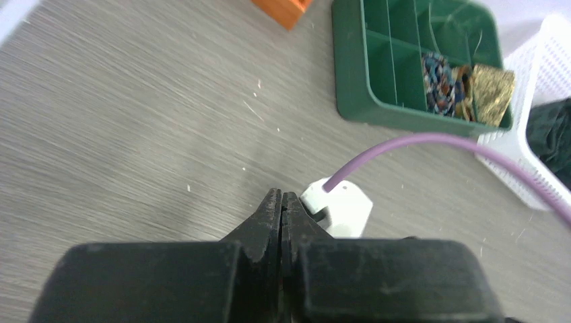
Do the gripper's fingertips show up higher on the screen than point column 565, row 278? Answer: yes
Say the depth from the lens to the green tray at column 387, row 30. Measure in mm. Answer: 419
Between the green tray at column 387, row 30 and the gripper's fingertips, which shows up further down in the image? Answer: the gripper's fingertips
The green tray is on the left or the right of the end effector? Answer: right
